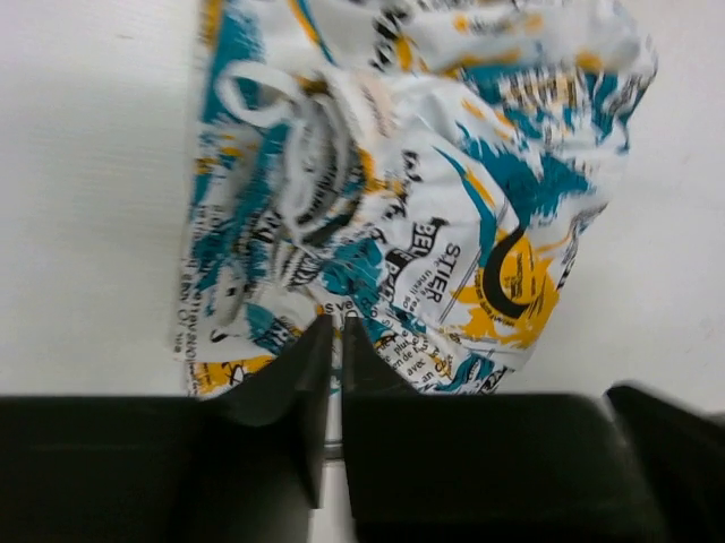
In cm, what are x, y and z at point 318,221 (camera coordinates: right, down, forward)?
(-1.9, -3.0, 24.1)

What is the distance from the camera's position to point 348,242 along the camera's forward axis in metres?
0.25

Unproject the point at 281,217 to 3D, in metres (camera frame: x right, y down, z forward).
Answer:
(-0.040, -0.032, 0.248)

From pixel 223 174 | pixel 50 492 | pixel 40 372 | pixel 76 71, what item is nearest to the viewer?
pixel 50 492

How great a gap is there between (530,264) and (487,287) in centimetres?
3.1

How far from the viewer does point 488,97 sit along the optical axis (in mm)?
238

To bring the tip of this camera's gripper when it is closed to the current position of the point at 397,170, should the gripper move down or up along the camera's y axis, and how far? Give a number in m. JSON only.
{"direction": "up", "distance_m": 0.069}

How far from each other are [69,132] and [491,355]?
290 millimetres

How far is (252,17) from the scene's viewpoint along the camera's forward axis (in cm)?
21.6

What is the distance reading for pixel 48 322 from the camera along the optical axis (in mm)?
272

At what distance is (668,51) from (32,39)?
0.37 metres

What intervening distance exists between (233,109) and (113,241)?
105 mm

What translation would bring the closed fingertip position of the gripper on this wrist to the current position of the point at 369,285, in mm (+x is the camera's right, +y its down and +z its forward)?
(15, -11, 133)

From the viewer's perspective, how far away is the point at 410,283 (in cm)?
28.7

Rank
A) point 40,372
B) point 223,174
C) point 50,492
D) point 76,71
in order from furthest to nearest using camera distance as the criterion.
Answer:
point 40,372 > point 223,174 > point 76,71 > point 50,492

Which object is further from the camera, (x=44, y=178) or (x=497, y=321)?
(x=497, y=321)

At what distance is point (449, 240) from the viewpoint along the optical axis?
0.27 metres

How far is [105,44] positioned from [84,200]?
82 mm

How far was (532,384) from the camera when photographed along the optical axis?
0.44m

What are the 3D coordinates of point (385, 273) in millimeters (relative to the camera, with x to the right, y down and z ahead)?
(20, -2, 279)

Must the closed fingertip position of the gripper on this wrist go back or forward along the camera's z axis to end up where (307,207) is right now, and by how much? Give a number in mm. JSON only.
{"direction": "forward", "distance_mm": 90}

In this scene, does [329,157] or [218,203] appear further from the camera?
[218,203]

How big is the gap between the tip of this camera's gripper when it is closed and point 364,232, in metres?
0.10

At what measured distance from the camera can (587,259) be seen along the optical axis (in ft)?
1.22

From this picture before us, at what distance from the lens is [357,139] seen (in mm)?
205

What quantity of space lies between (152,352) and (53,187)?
0.12 m

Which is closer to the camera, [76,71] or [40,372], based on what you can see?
[76,71]
